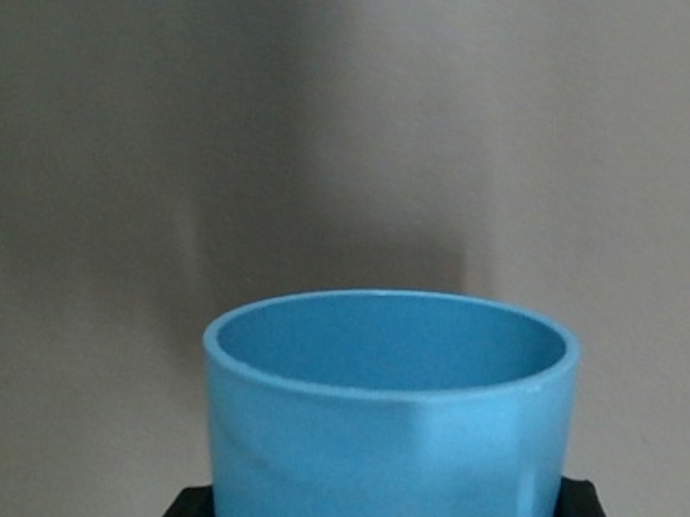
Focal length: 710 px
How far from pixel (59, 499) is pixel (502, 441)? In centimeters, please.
14.5 centimeters
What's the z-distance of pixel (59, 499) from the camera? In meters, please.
0.212 meters
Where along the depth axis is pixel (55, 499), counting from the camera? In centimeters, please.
21.2 centimeters
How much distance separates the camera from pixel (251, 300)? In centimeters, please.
21.4 centimeters
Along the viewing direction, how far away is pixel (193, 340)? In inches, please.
8.4 inches
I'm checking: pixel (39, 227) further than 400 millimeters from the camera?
no
